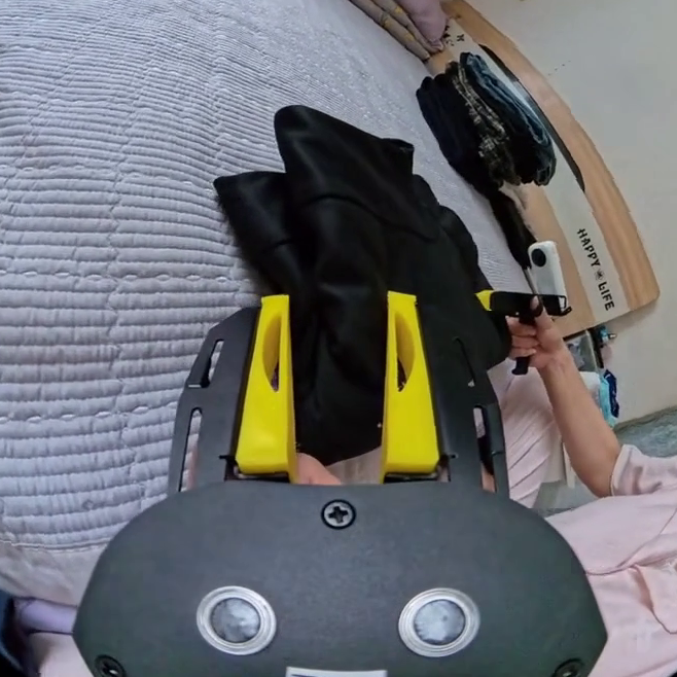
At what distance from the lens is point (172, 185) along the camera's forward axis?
0.166 metres

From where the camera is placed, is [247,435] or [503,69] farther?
[503,69]

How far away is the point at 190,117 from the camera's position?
0.185m

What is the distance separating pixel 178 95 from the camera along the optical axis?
0.178 metres

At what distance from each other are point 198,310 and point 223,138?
16.8 cm

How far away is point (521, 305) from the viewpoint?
35.1cm

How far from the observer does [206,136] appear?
0.195m

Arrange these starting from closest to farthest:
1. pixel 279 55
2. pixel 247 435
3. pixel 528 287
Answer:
pixel 247 435, pixel 279 55, pixel 528 287

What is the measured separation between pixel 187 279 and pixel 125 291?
4.1 cm

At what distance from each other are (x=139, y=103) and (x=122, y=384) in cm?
22.1

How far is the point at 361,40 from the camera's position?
65.2cm

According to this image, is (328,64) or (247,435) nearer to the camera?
(247,435)

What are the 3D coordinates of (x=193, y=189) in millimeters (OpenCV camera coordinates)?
(-109, -106, 179)

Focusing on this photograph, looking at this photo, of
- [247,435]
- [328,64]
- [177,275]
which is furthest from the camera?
[328,64]

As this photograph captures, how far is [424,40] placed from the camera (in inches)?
44.33

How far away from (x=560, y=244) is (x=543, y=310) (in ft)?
3.668

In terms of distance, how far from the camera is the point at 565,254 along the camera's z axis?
1.076m

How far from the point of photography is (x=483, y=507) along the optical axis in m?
0.050

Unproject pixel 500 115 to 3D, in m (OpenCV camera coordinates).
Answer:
(0.510, -0.667, 0.629)

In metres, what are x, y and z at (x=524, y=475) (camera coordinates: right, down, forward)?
(0.372, 0.297, 0.493)

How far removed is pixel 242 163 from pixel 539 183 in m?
1.032

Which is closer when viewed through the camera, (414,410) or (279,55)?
(414,410)

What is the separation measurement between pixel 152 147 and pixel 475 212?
84.0 cm
